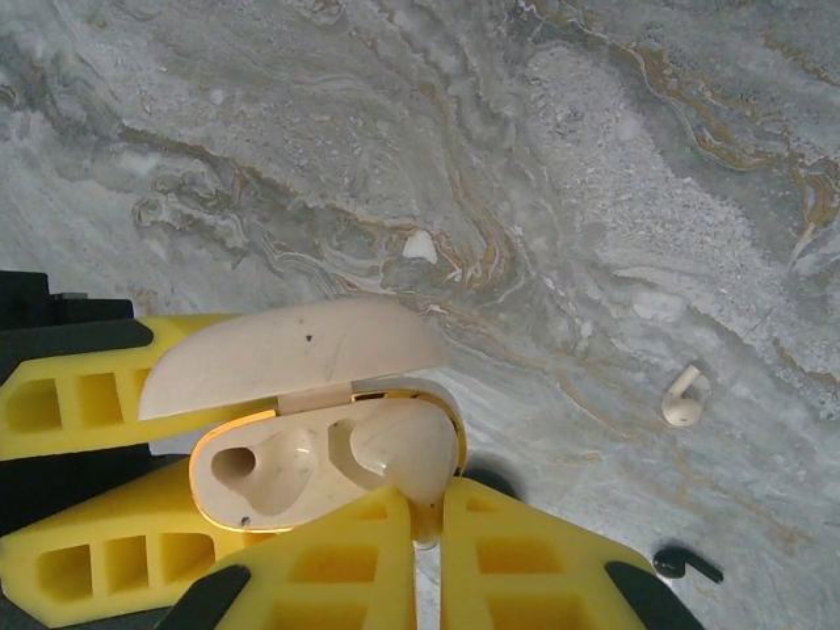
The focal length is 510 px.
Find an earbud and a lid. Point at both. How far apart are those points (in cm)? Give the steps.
Earbud: pixel (680, 412), depth ≈ 25.7 cm
Lid: pixel (334, 344), depth ≈ 7.9 cm
Difference across the image ≈ 15.1 cm
Depth difference = 25.7 - 7.9 = 17.8 cm
Total distance = sqrt(difference across the image^2 + depth difference^2) = sqrt(15.1^2 + 17.8^2) = 23.3 cm
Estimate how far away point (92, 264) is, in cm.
39.1
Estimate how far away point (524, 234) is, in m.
0.283
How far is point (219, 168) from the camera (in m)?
0.347
